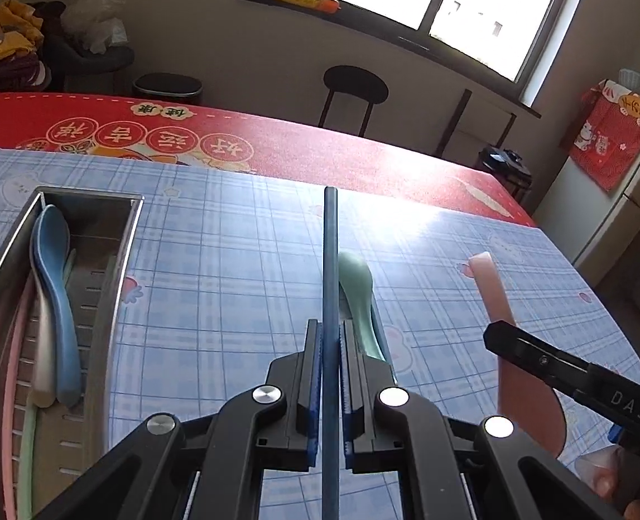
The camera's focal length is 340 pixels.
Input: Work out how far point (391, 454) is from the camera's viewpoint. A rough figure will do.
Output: 7 cm
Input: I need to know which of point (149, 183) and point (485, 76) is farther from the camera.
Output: point (485, 76)
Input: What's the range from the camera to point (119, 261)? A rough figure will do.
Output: 18 cm
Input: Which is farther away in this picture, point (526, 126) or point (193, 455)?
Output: point (526, 126)
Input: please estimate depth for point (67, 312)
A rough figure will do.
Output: 16 cm
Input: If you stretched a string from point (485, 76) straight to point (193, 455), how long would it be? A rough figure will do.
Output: 175 cm
